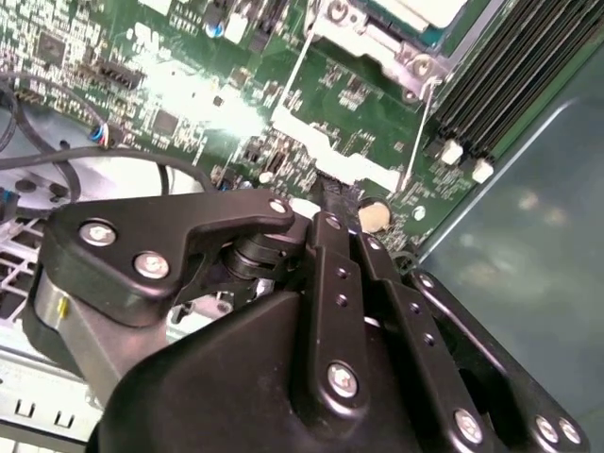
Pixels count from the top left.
Work out how far the silvery cpu cover at (363, 42) is from the camera's viewpoint.
About 16.5 cm

Work out how far the surface at (38, 34) is from the camera's viewpoint.
About 16.9 cm

Work out how far the surface at (466, 114) is from the camera's viewpoint.
About 18.5 cm

Work out how far the surface at (27, 75) is from the camera's viewpoint.
About 17.8 cm

Work out how far the surface at (382, 318) is from the camera's viewpoint.
About 9.5 cm

Work out how far the surface at (423, 46) is from the camera's viewpoint.
About 16.7 cm

Of the surface at (459, 431) and the surface at (581, 227), which sits deeper in the scene?
The surface at (581, 227)

